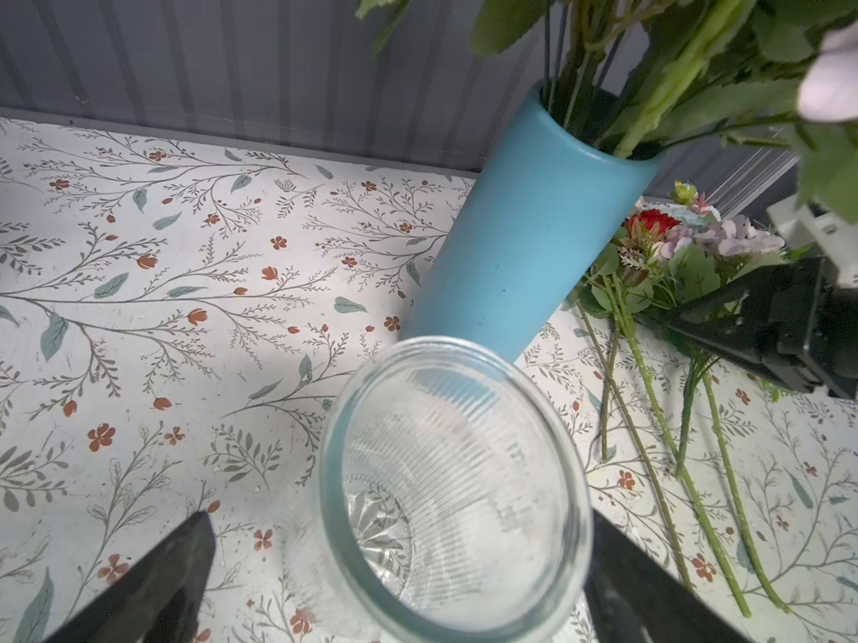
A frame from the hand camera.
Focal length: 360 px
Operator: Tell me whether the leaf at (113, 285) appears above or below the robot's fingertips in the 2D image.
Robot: Above.
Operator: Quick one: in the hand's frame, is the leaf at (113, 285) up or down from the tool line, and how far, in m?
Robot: 0.023 metres down.
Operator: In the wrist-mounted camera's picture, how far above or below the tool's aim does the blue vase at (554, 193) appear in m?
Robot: 0.062 metres up.
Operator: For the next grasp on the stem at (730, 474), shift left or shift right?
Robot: Right.
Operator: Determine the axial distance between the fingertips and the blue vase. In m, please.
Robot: Roughly 0.116 metres.
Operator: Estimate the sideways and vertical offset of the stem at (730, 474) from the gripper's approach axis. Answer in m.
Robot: 0.311 metres right, 0.174 metres down.
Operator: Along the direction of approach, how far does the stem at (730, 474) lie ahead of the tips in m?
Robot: Roughly 0.172 metres.
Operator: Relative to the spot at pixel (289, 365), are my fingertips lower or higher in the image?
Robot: Lower.
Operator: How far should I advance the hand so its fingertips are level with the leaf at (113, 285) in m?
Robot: Roughly 0.230 metres.
